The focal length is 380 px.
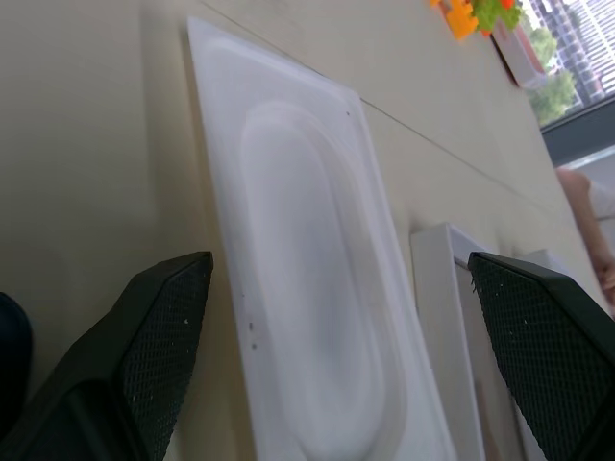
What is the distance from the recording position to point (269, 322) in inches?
4.14

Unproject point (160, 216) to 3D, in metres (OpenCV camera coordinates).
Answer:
(-0.037, -0.005, 0.095)

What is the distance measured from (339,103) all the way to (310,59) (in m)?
0.023

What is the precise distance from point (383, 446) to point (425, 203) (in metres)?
0.125

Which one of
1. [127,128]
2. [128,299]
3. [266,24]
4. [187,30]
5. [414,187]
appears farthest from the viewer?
[414,187]

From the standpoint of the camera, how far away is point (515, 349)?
79 mm

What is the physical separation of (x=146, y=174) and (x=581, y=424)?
104 mm

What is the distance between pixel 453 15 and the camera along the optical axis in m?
0.377

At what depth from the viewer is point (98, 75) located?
0.096 meters

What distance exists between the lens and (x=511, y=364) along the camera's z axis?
8.1 centimetres

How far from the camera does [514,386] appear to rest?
3.13 inches

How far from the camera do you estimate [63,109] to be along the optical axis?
0.087m

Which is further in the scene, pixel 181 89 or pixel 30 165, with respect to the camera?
pixel 181 89

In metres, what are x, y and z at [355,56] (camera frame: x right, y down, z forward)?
(0.025, -0.096, 0.202)

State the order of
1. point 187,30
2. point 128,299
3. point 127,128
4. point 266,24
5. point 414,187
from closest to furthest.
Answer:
point 128,299, point 127,128, point 187,30, point 266,24, point 414,187

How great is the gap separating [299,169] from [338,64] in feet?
0.257

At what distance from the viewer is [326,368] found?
11.6 centimetres

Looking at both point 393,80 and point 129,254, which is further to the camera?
point 393,80

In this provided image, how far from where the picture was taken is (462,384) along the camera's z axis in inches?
5.96

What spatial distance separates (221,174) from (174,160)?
1.4 centimetres

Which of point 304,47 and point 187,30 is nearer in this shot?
point 187,30

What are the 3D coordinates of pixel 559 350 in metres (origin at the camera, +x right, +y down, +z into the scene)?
(0.044, 0.020, 0.066)

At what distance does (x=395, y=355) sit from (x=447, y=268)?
0.051 m
